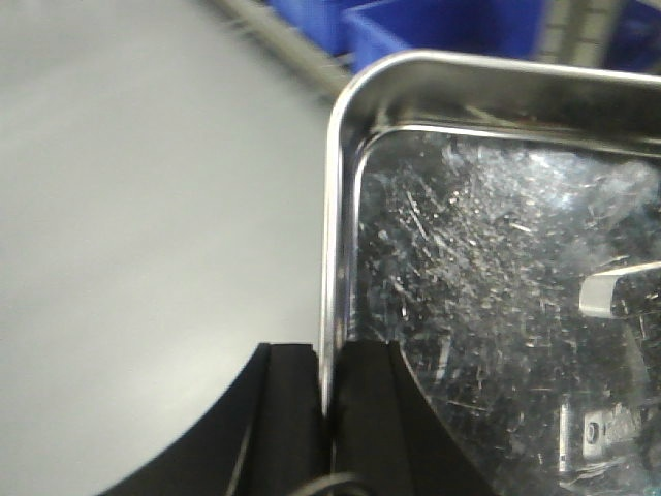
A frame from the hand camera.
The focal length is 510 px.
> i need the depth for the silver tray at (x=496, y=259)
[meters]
0.181 m
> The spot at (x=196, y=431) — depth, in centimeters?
8.4 cm
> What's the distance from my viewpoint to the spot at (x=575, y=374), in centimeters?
17.8 cm
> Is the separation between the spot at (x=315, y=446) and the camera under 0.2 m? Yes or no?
yes
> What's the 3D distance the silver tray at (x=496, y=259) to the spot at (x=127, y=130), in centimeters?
157.8 cm
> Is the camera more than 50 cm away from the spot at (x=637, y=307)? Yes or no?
no
